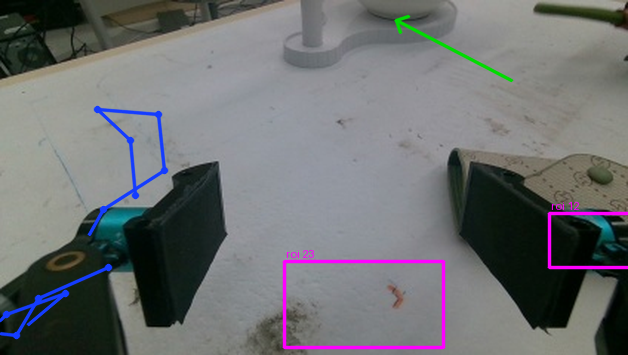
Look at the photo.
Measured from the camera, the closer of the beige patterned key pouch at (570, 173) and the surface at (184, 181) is the surface at (184, 181).
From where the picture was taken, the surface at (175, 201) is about 7.8 cm away.
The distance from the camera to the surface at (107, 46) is 153.2 cm.
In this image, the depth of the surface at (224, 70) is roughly 32.0 cm.
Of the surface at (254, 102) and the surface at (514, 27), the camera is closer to the surface at (254, 102).
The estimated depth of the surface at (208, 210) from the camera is 9.3 cm.
